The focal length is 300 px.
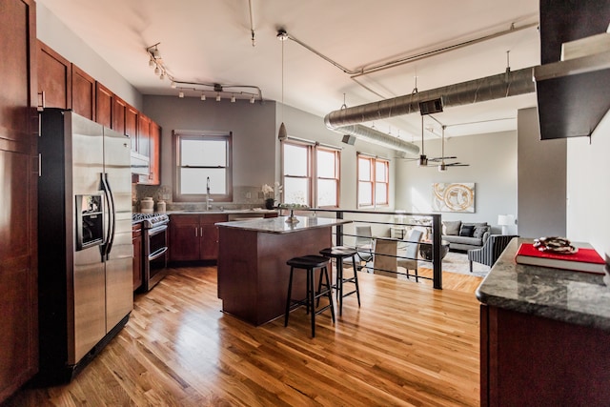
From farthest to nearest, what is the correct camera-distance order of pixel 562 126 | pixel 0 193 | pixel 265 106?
1. pixel 265 106
2. pixel 0 193
3. pixel 562 126

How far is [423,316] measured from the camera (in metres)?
2.94

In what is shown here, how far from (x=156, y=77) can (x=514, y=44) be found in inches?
192

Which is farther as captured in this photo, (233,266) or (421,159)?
(421,159)

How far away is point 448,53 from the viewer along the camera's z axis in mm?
3795

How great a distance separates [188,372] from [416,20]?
3784 mm

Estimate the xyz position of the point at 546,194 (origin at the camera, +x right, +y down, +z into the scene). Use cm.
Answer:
(442, -16, 543)

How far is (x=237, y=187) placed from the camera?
5617mm

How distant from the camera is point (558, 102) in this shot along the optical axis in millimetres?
1037

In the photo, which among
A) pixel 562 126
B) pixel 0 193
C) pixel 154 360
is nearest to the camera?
pixel 562 126

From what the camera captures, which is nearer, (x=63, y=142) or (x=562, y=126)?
(x=562, y=126)

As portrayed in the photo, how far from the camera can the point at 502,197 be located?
849cm

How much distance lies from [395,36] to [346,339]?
10.7 feet

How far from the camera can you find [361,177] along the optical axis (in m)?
8.85

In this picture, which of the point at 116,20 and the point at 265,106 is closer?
the point at 116,20

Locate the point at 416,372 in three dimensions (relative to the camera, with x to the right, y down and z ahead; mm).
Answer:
(763, 1159, 2035)

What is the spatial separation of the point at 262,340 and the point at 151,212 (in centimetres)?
350

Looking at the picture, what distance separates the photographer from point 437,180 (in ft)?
31.9

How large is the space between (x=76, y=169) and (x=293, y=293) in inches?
86.6

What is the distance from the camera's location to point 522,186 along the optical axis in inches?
220

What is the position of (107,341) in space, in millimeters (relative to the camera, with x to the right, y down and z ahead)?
(-1621, 1133, 2430)

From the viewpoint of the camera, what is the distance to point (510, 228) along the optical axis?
8.13 m

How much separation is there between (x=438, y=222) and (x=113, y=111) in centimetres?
434
